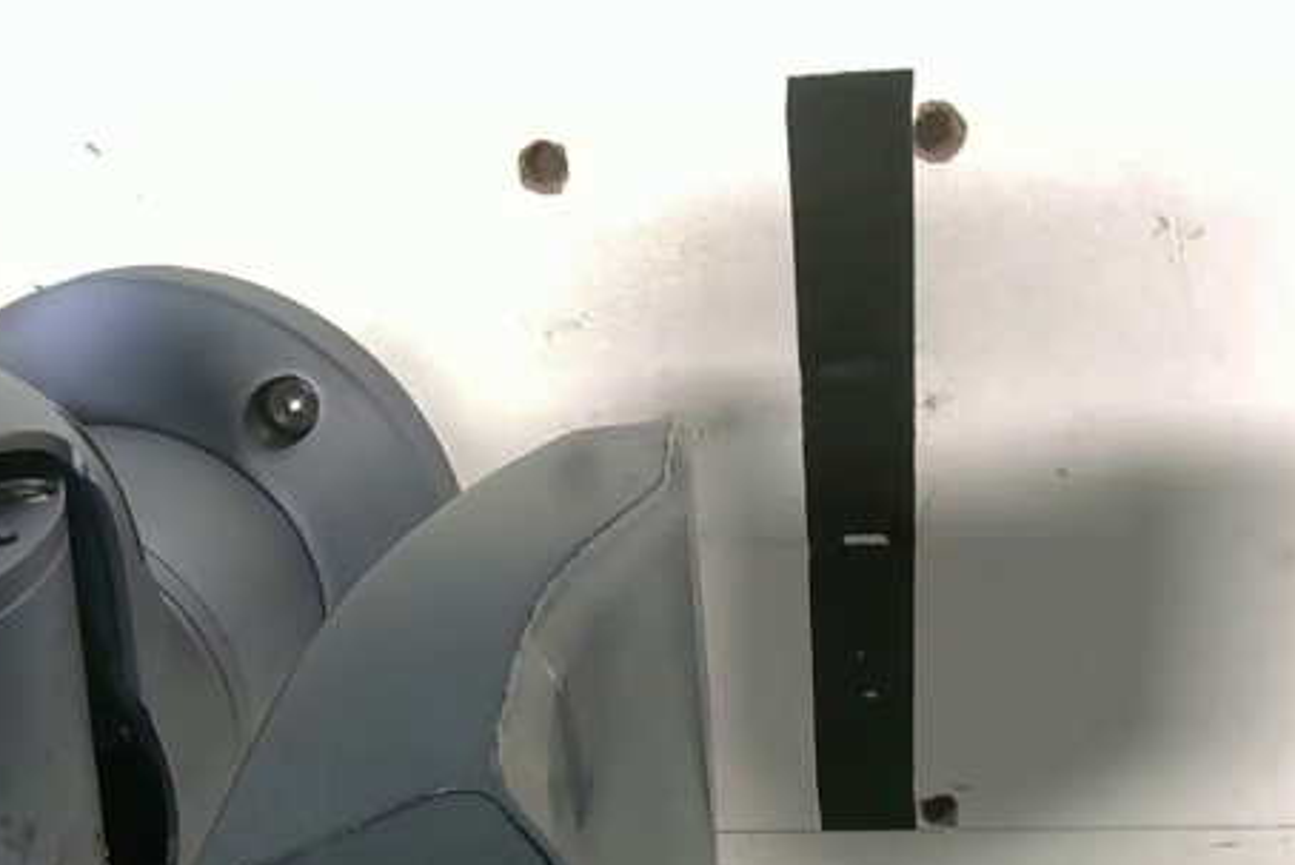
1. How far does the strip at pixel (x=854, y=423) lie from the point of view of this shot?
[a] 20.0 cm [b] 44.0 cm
[a] 20.0 cm
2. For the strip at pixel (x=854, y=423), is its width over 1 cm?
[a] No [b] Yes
[b] Yes
